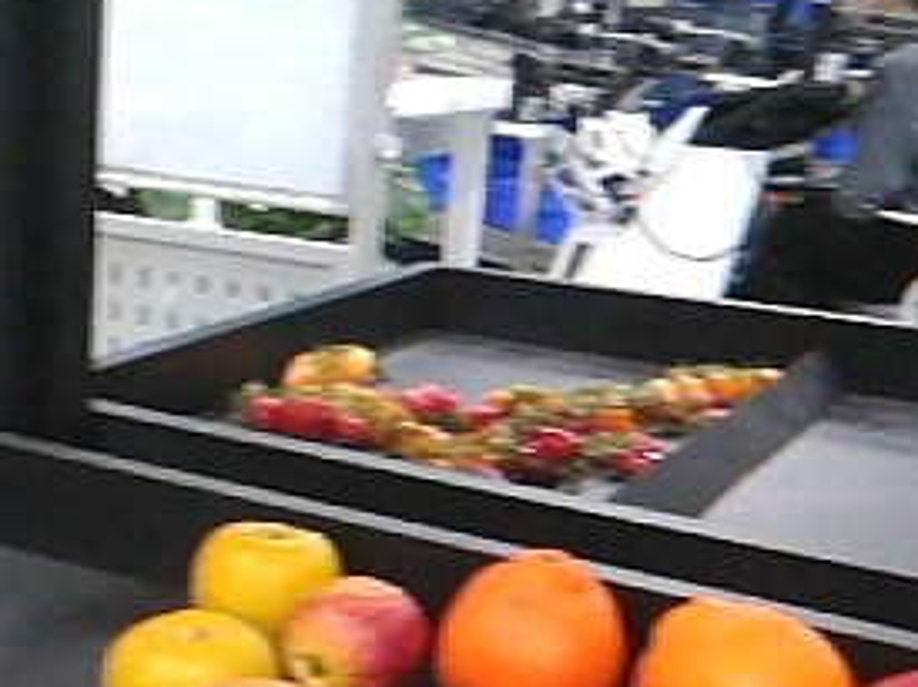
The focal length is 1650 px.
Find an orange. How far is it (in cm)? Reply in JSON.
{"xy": [527, 638], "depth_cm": 80.6}
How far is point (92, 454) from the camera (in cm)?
105.5
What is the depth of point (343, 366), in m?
1.47
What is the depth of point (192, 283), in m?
1.83
